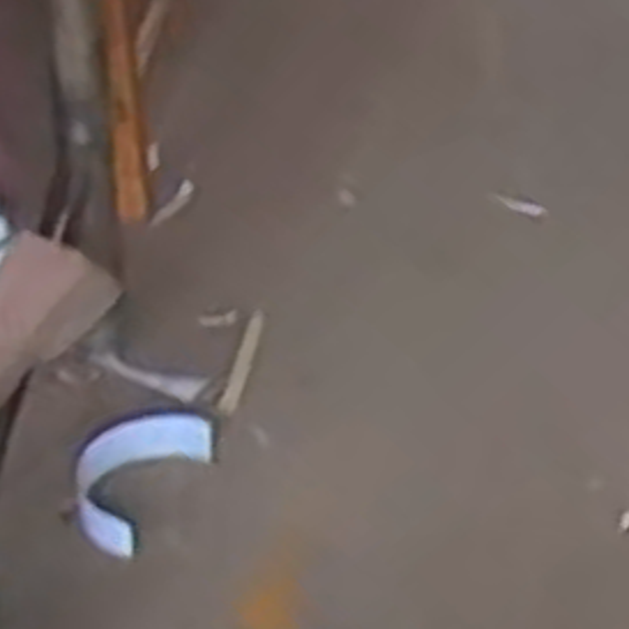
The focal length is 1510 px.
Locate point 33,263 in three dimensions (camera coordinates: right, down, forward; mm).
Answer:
(-185, -33, 992)

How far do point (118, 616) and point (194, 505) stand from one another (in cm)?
12.6

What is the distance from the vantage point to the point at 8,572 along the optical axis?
115.1cm

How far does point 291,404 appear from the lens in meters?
1.305

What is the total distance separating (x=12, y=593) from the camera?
44.92 inches

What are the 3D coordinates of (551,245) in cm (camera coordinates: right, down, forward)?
(27.5, -8.1, 175.7)

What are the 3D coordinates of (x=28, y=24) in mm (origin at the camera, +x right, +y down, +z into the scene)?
(-270, -274, 1408)

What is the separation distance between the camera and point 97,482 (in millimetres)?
1201

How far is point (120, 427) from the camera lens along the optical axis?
1222mm

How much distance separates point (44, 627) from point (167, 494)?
0.504 ft

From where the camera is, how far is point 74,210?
1211 mm

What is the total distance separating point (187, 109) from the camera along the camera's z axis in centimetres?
170.8

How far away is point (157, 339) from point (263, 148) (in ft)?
1.757

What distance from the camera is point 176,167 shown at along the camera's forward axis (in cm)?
169.0

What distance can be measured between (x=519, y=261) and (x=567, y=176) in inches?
6.86

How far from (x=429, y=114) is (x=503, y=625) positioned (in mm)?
887

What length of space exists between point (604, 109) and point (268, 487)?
927 millimetres

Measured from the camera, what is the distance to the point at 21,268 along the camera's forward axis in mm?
986
